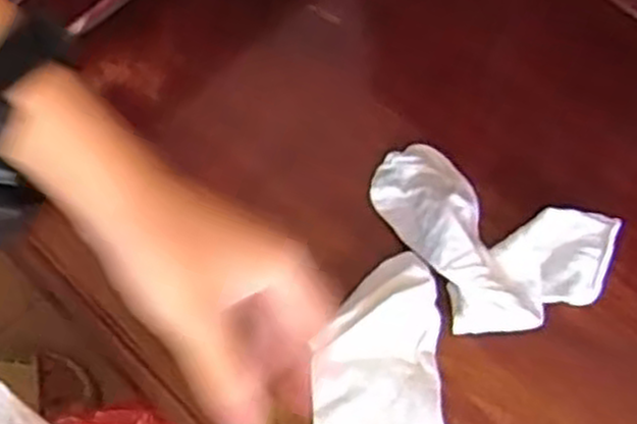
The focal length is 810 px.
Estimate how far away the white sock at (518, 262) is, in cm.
49.9
